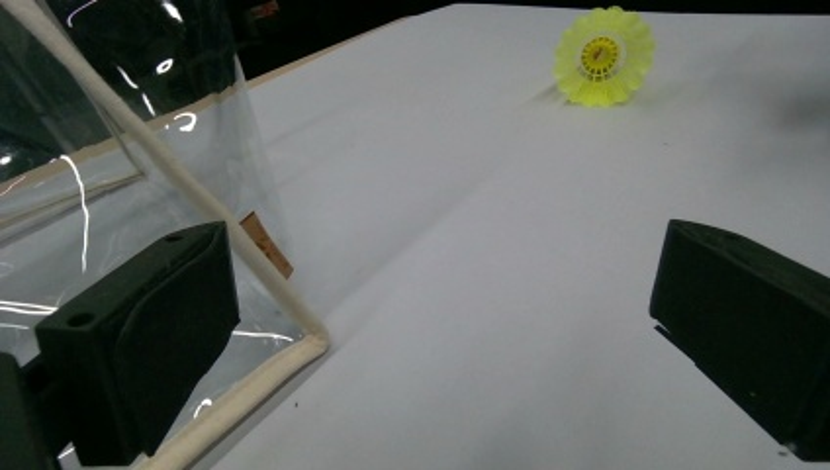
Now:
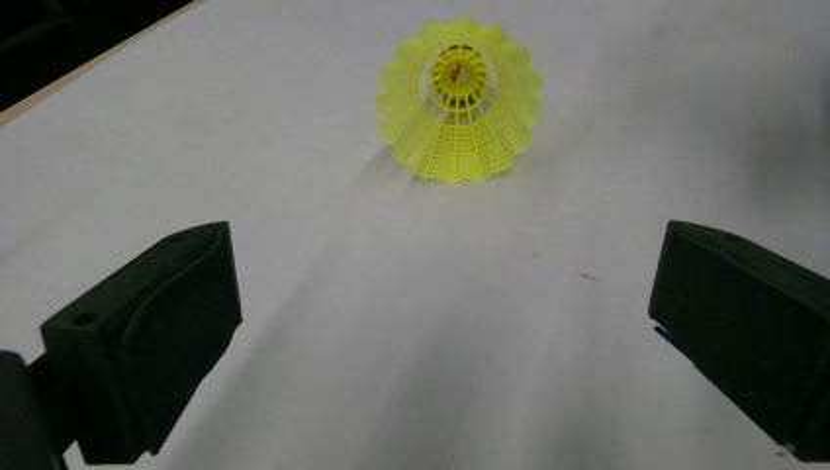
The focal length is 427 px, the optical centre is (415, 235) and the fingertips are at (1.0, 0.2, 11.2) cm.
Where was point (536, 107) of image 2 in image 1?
[649, 62]
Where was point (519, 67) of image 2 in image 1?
[642, 39]
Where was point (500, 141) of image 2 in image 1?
[621, 87]
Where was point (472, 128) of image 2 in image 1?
[604, 83]
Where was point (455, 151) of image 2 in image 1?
[591, 93]
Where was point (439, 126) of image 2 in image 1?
[583, 80]
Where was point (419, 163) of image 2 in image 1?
[570, 93]
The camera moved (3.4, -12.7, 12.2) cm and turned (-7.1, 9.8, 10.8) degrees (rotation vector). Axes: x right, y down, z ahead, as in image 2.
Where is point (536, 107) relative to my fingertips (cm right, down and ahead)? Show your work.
Same point in image 1: (649, 62)
Lens distortion: small
Corrected for the turn = (649, 62) rotated by (7.1, -9.8, -10.8) degrees = (533, -23)
Parallax in y = -23 - 107 = -130 px
Pixels from centre = -23 - 235 = -258 px
Depth = (focal length * move down - pixels from centre * move ahead) / parallax = (427 * (-12.7) - (-258) * 12.2) / (-130) = (-5422.9 - (-3147.6)) / (-130) = -2275.3 / (-130) = 17.5 cm
Right of the camera = (x - centre x) * depth / focal length = (536 - 415) * 17.5 / 427 = 5.0 cm
Down from the camera = (y - centre y) * depth / focal length = (107 - 235) * 17.5 / 427 = -5.2 cm
Offset = (right, down, depth) - fingertips = (5.0, -5.2, 17.5) - (1.0, 0.2, 11.2) = (4.0, -5.4, 6.3) cm
Would closing now pinch that exact spot? no
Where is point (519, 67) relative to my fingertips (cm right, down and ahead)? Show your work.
Same point in image 1: (642, 39)
Lens distortion: small
Corrected for the turn = (642, 39) rotated by (7.1, -9.8, -10.8) degrees = (524, -47)
Parallax in y = -47 - 67 = -114 px
Pixels from centre = -47 - 235 = -282 px
Depth = (focal length * move down - pixels from centre * move ahead) / parallax = (427 * (-12.7) - (-282) * 12.2) / (-114) = (-5422.9 - (-3440.4)) / (-114) = -1982.5 / (-114) = 17.4 cm
Right of the camera = (x - centre x) * depth / focal length = (519 - 415) * 17.4 / 427 = 4.2 cm
Down from the camera = (y - centre y) * depth / focal length = (67 - 235) * 17.4 / 427 = -6.8 cm
Offset = (right, down, depth) - fingertips = (4.2, -6.8, 17.4) - (1.0, 0.2, 11.2) = (3.2, -7.0, 6.2) cm
Would closing now pinch that exact spot? no
